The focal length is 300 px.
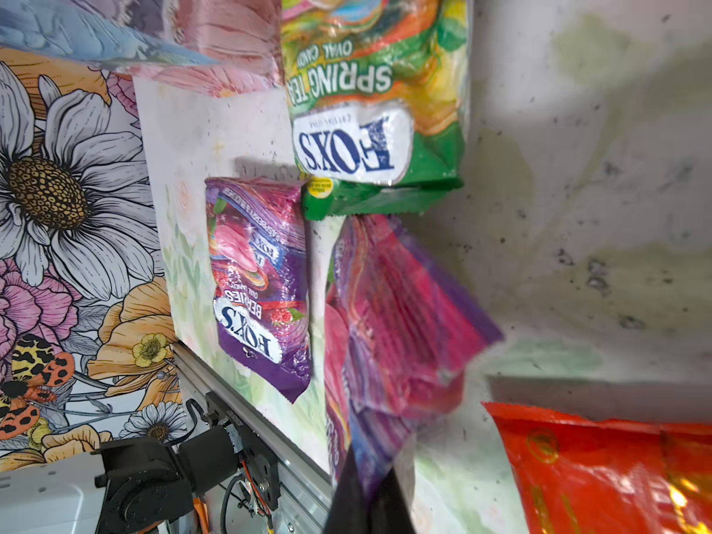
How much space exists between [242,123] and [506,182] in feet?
0.758

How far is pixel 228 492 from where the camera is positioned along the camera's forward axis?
0.415 meters

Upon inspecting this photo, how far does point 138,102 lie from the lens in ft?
1.620

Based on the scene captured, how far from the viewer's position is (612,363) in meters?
0.102

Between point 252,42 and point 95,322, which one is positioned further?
point 95,322

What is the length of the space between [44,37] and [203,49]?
73mm

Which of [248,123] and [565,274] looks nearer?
[565,274]

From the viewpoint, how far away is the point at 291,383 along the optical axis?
0.807 feet

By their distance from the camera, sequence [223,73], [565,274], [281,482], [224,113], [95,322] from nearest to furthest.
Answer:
[565,274], [223,73], [224,113], [281,482], [95,322]

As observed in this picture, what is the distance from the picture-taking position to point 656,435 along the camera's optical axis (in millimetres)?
88

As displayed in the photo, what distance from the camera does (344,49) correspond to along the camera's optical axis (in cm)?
12.9

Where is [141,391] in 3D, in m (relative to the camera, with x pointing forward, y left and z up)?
(0.571, 0.402, -0.220)

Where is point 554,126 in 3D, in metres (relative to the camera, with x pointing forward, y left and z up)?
(0.105, -0.071, 0.046)

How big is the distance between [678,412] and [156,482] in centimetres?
39.5

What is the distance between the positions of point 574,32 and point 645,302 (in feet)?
0.281

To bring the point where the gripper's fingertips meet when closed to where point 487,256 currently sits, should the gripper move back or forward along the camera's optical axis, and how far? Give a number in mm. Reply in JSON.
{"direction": "forward", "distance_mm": 36}

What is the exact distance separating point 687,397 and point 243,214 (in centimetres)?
23.3

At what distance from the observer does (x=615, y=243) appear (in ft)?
0.318

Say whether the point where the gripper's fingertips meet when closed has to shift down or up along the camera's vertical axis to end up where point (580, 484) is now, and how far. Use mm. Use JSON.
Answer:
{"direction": "down", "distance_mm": 19}

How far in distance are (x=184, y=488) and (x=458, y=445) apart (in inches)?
11.93

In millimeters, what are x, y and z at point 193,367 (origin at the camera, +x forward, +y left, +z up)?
(516, 276, -161)

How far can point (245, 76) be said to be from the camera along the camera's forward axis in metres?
0.213

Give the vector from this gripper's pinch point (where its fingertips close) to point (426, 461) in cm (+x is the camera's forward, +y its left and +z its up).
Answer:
(7.8, -3.8, -5.3)

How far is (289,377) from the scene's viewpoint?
247 mm

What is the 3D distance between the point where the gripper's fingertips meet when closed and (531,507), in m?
0.083

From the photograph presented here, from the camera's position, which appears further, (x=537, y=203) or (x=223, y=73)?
(x=223, y=73)

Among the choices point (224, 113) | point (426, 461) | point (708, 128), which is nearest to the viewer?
point (708, 128)
